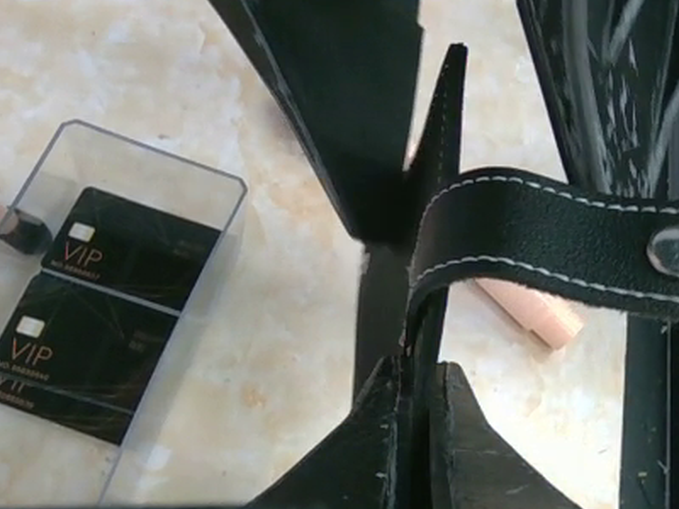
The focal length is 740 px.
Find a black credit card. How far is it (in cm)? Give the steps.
Pixel: (129, 248)
Endpoints: (61, 225), (200, 272)
Size in pixels = sqrt((200 - 61)^2 + (272 - 225)^2) = 147 px
Actual size ≈ 7.6 cm
Distance = focal length * actual size / size in pixels = 740 * 7.6 / 147 = 38.3 cm
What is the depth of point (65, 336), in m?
0.364
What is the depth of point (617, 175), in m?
0.136
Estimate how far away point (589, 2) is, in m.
0.123
